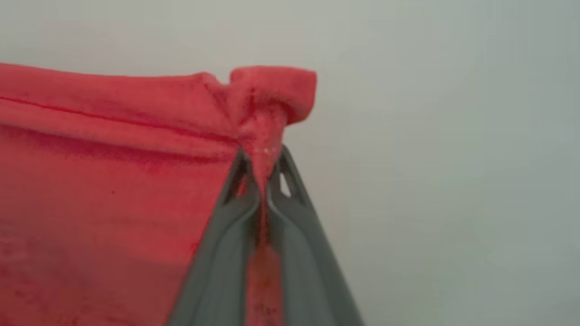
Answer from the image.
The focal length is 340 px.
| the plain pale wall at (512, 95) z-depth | 0.219 m |
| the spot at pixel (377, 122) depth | 0.239 m |
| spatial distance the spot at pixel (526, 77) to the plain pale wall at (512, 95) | 0.013 m |
